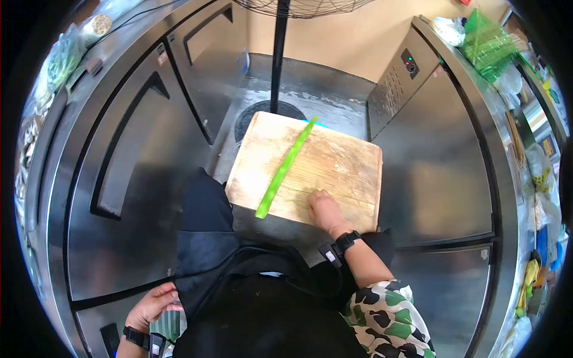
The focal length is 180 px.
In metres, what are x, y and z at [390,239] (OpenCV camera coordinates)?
(0.269, 0.156, 0.449)

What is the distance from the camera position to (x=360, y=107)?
1.174 meters

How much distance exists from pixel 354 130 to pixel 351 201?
2.628 ft

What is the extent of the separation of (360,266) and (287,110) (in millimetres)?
965

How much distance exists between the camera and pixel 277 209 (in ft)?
1.704

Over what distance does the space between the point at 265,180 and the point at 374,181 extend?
36.9cm

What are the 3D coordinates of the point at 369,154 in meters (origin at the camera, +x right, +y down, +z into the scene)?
(0.276, -0.106, 0.629)

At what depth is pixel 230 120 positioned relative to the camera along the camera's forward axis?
0.975 m

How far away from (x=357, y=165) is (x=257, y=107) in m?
0.703

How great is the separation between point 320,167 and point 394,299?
436 mm

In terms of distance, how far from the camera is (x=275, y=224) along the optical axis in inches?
33.34

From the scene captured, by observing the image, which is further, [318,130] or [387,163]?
[387,163]

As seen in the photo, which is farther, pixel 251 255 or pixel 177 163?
pixel 177 163

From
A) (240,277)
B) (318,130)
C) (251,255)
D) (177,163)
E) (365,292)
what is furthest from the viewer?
(318,130)

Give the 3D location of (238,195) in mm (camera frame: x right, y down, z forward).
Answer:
(-162, 34, 518)

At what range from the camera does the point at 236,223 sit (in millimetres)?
824

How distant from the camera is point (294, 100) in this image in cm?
110.3

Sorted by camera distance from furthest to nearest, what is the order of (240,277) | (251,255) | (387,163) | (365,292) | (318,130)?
(387,163) → (318,130) → (251,255) → (240,277) → (365,292)

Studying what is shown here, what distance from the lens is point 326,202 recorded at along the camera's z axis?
18.44 inches

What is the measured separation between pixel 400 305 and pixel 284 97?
1195 mm

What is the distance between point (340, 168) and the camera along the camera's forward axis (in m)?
0.593

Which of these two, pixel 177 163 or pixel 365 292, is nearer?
pixel 365 292

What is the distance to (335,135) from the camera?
2.061 feet
